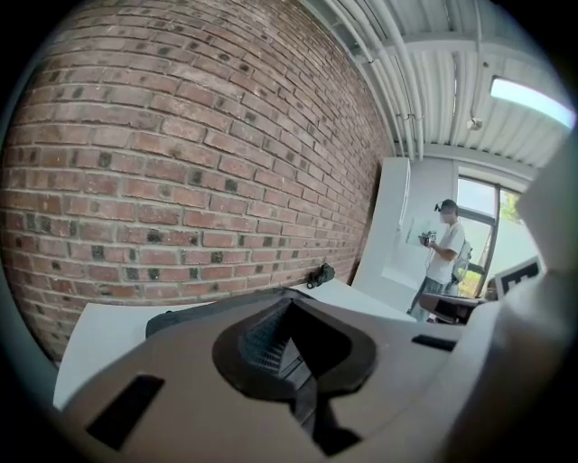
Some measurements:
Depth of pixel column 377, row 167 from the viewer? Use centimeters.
121.8 cm
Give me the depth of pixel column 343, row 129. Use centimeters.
69.1 cm
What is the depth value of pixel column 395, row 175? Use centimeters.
106.4 cm
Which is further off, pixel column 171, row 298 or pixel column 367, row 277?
Pixel column 367, row 277
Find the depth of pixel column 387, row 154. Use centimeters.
146.5 cm
